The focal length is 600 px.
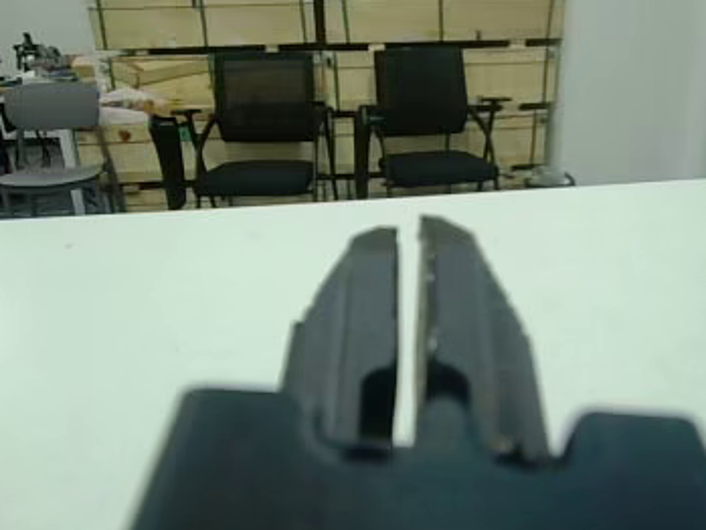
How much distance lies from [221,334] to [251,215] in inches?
10.52

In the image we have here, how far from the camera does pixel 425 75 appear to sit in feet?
7.933

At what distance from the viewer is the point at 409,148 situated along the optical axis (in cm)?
257.1

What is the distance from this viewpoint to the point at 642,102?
2.362 meters

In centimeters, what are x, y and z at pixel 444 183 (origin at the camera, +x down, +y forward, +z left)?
(-31.5, 229.3, -35.2)

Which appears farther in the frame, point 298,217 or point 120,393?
point 298,217

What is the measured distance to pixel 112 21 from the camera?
267.8cm

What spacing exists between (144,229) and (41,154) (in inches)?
104.56

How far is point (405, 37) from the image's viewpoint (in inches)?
99.73

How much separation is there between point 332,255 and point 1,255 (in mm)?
280

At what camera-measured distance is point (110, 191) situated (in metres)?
2.592

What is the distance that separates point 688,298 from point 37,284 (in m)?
0.456

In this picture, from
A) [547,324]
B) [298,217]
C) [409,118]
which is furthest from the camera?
[409,118]

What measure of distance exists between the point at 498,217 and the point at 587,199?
0.117 m

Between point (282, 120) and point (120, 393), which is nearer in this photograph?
point (120, 393)

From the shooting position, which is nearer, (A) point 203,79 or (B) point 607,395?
(B) point 607,395

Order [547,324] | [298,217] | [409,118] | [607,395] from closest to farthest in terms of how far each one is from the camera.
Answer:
[607,395]
[547,324]
[298,217]
[409,118]

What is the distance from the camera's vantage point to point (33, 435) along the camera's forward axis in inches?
10.81

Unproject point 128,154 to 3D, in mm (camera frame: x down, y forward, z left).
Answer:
(-450, 2554, 917)

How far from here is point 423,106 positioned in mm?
2442

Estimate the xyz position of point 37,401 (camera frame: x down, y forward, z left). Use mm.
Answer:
(67, 303, 154)

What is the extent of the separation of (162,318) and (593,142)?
2.390 metres

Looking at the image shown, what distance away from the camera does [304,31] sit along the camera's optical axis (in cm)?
265.5
